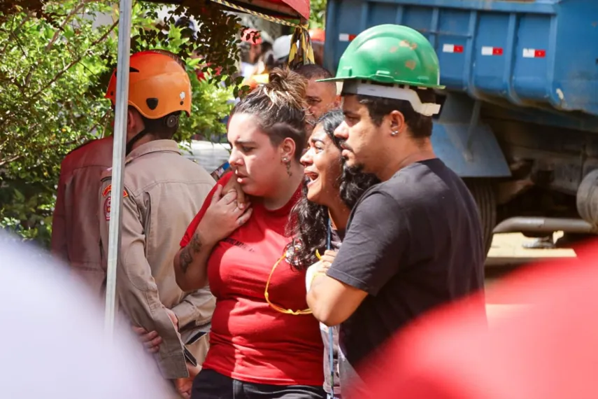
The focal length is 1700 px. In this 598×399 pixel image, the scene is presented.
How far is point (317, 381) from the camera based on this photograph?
5.43 metres

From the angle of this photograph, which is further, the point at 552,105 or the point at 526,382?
the point at 552,105

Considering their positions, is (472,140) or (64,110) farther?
(472,140)

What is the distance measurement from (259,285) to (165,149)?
152 cm

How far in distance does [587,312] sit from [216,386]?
2.84m

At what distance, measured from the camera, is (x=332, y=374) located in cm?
503

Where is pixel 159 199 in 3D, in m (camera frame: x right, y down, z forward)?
(-0.54, 0.00, 6.57)

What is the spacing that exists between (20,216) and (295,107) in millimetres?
3833

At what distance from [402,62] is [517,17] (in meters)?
9.10

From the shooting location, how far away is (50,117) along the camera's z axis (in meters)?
9.00

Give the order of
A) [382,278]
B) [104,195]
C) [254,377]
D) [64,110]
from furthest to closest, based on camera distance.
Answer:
[64,110] > [104,195] > [254,377] > [382,278]

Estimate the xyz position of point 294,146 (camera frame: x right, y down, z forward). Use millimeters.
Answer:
(-17, -181, 5847)

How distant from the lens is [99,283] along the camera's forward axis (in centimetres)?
689

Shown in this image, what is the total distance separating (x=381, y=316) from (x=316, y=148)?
86 cm

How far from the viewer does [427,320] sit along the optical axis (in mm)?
4378

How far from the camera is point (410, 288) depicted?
14.5 ft

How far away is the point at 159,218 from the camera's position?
6590 mm

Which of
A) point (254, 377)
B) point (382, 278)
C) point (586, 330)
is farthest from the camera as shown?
point (254, 377)

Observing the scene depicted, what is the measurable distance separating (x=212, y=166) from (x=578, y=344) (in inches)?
381

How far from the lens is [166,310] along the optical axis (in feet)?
21.4

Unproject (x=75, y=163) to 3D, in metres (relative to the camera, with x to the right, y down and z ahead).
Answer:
(-0.93, -0.15, 7.11)

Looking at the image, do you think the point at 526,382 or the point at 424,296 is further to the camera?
the point at 424,296

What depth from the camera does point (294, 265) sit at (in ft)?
17.5
